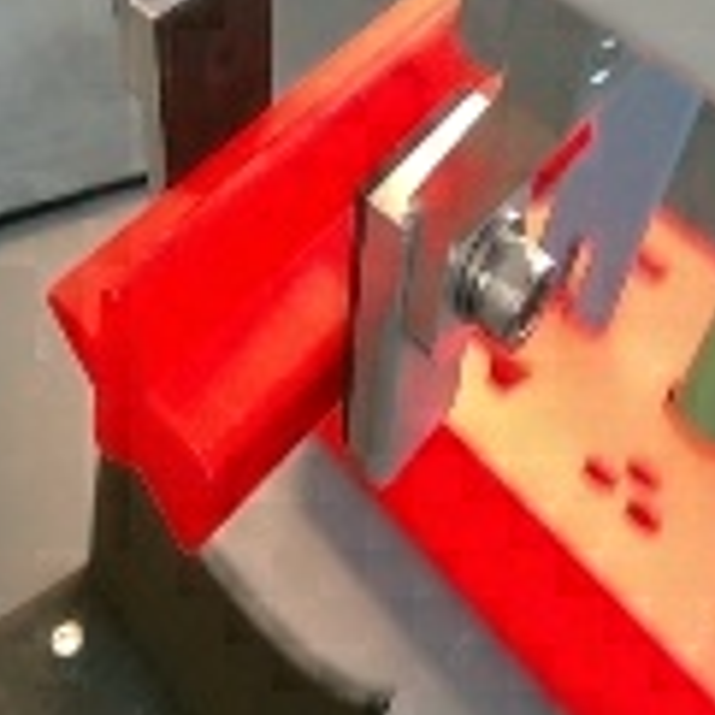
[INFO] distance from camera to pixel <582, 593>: 0.341 m
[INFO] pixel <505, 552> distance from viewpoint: 0.359 m
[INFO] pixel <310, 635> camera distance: 0.343 m
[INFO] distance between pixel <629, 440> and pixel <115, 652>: 0.218 m
